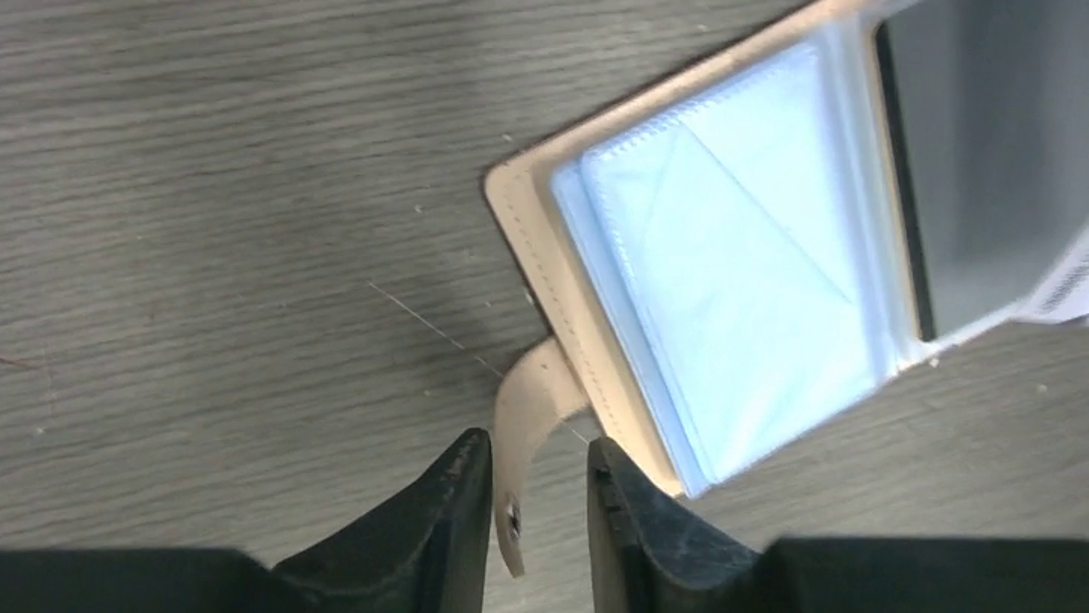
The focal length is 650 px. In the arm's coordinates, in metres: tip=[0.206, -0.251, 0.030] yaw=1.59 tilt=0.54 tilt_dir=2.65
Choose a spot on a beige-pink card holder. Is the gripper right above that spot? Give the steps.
Beige-pink card holder: at (571, 375)
Where the gripper would land: (522, 420)
Offset right in the image ≈ 0.013 m
Offset up in the image ≈ 0.009 m
Image right, in the arm's axes = (cos(yaw), sin(yaw)) = (cos(1.59), sin(1.59)) = (-0.019, 1.000)
Image up, in the arm's axes = (-sin(yaw), cos(yaw)) = (-1.000, -0.019)
Move = offset right × image right + offset up × image up = 0.013 × (-0.019, 1.000) + 0.009 × (-1.000, -0.019) = (-0.009, 0.013) m
New position = tip + move = (0.206, -0.251) + (-0.009, 0.013) = (0.197, -0.238) m
Length of the move = √((-0.009)² + 0.013²) = 0.016 m
Lined up (within 0.02 m)? 0.016 < 0.02, so yes
